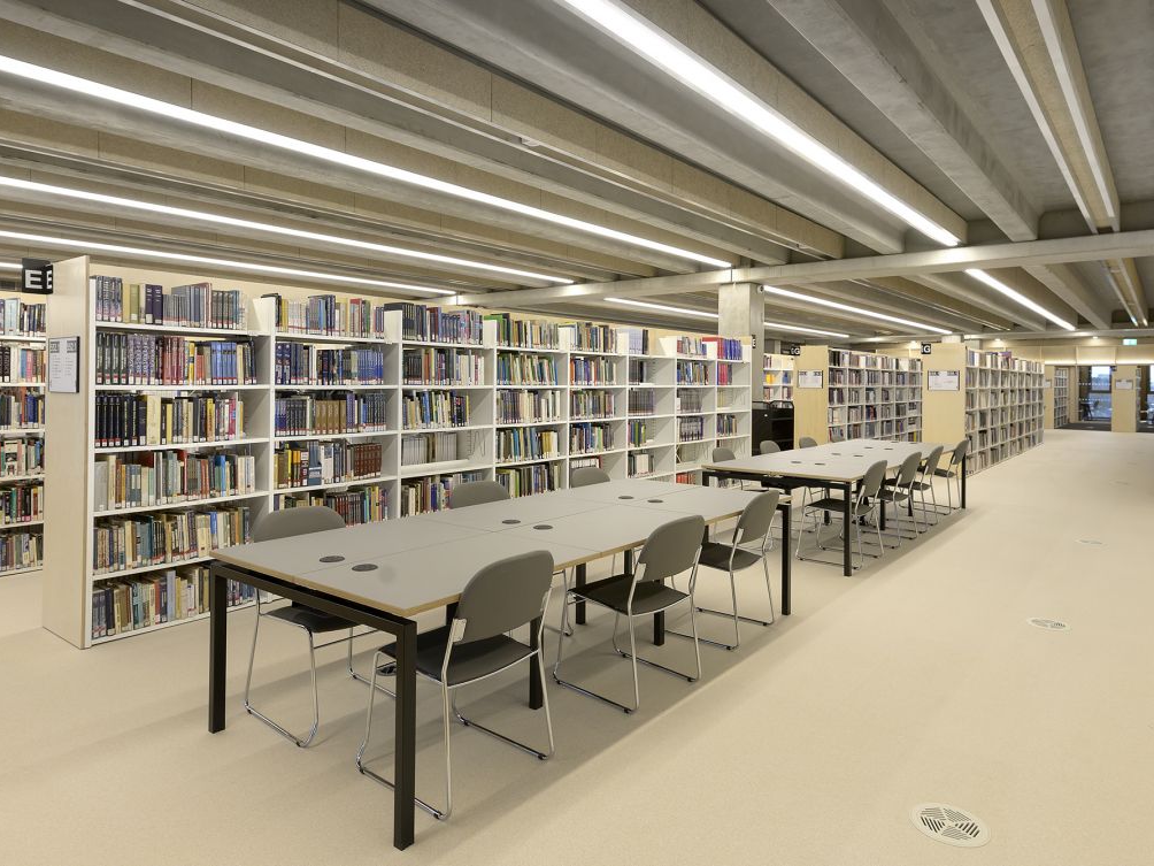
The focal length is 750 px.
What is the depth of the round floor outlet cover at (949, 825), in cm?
255.9
